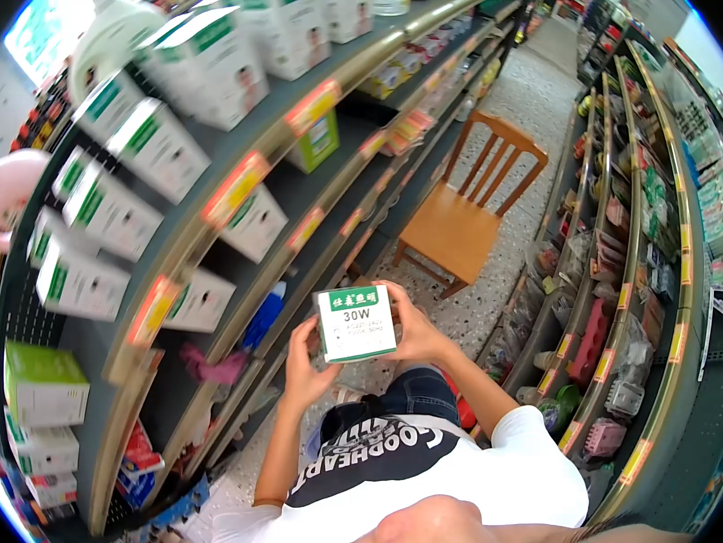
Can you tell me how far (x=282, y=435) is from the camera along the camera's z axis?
1.253 feet

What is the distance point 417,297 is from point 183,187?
136.4 cm

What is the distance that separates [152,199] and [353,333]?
327 mm

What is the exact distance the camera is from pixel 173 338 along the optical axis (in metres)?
0.506

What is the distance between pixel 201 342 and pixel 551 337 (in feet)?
4.249

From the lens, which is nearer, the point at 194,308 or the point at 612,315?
the point at 194,308

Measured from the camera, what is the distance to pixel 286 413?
0.387 metres

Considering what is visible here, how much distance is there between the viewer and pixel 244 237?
0.420 meters

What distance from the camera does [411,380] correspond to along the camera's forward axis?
674mm

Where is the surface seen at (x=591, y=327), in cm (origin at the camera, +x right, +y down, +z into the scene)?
(83.1, 19.7, 72.9)

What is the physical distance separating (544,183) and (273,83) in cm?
207.6

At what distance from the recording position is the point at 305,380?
1.278 ft

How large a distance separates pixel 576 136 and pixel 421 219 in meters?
1.965

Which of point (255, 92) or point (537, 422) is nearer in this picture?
point (537, 422)

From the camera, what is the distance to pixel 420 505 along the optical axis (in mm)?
68

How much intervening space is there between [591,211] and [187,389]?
1.930 meters

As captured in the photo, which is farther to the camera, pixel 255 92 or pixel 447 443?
pixel 255 92

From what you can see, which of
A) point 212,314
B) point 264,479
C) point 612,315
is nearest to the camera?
point 264,479

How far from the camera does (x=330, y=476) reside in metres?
0.261

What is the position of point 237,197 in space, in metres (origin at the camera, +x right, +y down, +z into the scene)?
(-0.145, -0.087, 0.295)

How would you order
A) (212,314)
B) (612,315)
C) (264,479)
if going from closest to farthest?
1. (264,479)
2. (212,314)
3. (612,315)

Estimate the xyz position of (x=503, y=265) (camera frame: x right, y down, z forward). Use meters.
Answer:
(0.846, -0.037, 1.499)

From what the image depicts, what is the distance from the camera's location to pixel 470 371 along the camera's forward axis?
39.5cm
